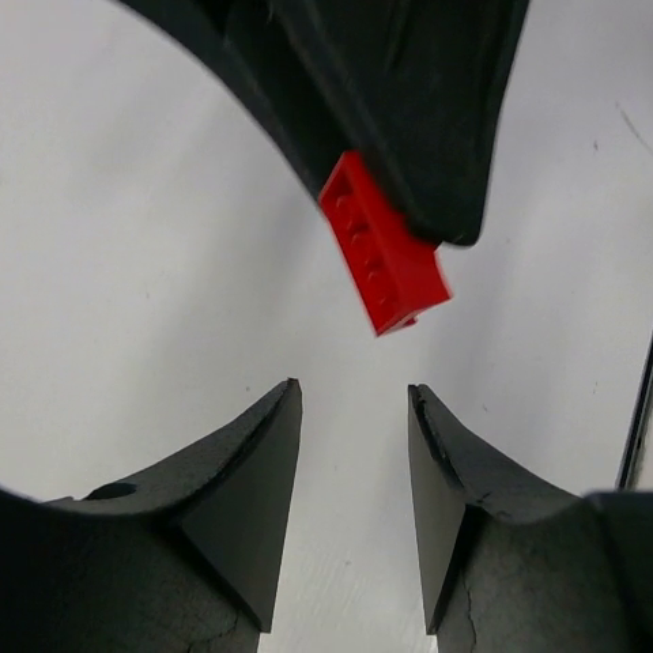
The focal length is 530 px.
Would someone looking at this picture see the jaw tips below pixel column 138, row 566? No.
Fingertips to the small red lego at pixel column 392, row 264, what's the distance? 0.062m.
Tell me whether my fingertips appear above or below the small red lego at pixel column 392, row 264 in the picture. Below.
